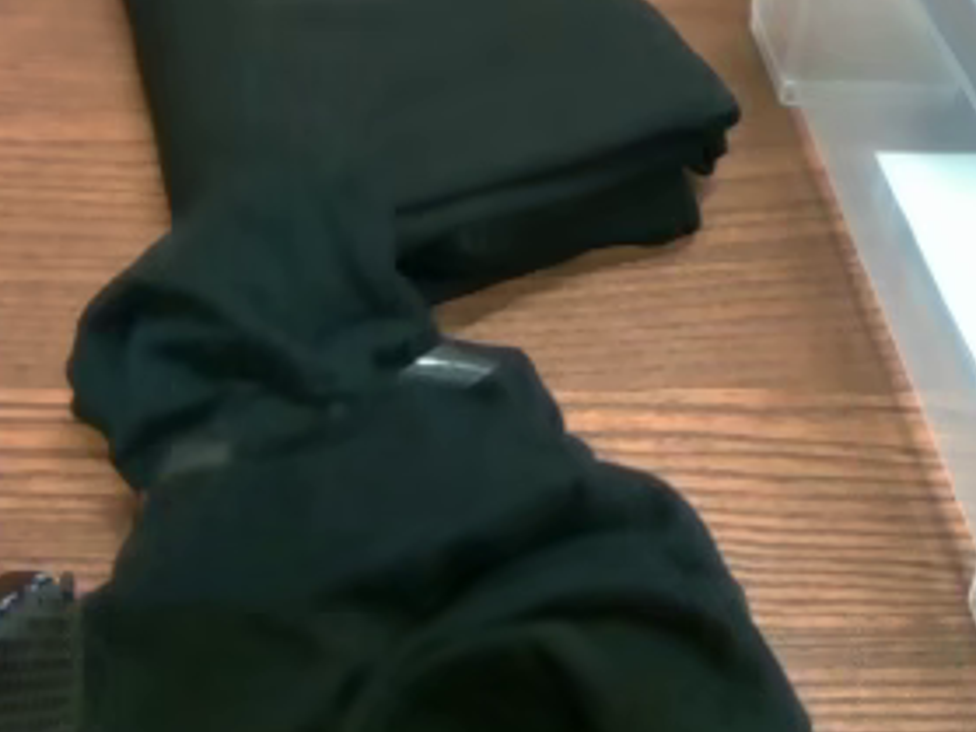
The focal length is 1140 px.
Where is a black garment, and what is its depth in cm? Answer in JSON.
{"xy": [498, 89], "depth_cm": 33.0}
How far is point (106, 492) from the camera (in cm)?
27.1
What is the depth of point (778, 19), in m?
0.425
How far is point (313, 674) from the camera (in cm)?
18.6
